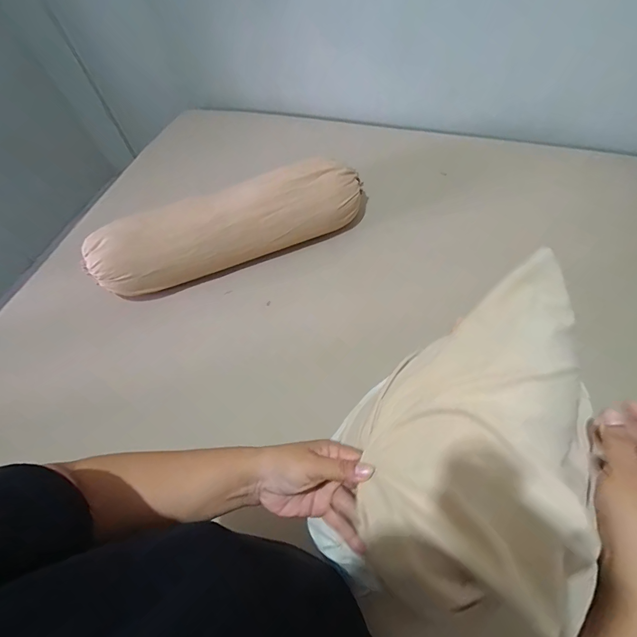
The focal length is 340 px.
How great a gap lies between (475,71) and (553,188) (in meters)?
0.67

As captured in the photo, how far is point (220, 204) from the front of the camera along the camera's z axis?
103.5cm

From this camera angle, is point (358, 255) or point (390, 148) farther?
point (390, 148)

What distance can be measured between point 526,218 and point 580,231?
0.599ft

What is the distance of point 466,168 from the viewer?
132.4 cm

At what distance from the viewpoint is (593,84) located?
4.486 feet

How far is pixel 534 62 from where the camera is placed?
1.41 m

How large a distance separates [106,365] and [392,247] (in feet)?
3.48

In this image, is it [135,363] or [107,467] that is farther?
[135,363]

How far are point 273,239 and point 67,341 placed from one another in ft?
2.52

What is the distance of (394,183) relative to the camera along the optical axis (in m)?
1.43

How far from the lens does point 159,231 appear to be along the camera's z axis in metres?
1.00

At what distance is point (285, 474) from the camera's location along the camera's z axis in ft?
1.08

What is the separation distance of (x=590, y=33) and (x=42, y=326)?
7.171ft

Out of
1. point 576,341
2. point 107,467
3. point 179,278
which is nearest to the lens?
point 107,467

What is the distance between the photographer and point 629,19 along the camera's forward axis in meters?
1.23

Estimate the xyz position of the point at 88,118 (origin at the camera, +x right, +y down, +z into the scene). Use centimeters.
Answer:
(-45.7, -39.6, 67.8)

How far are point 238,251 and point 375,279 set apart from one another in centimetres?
44.8

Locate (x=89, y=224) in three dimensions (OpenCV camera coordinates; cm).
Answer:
(-81.9, -33.8, 122.6)

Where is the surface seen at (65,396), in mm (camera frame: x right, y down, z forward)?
(-901, 278, 1217)

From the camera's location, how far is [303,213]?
42.55 inches

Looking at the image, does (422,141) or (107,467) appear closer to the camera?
(107,467)

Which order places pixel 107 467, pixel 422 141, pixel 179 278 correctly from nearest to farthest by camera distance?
1. pixel 107 467
2. pixel 179 278
3. pixel 422 141
